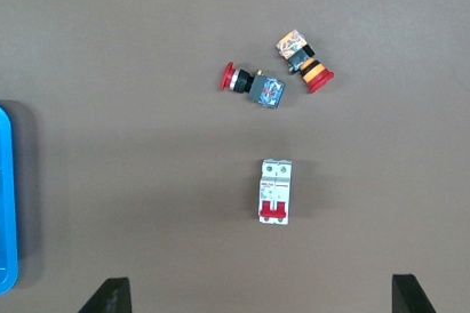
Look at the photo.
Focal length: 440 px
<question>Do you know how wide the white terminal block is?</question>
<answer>About 1.4 inches, judging by the image.</answer>
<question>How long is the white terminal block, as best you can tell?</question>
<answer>3.0 inches end to end.</answer>
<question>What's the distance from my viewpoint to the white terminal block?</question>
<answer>Depth: 20.8 inches.</answer>
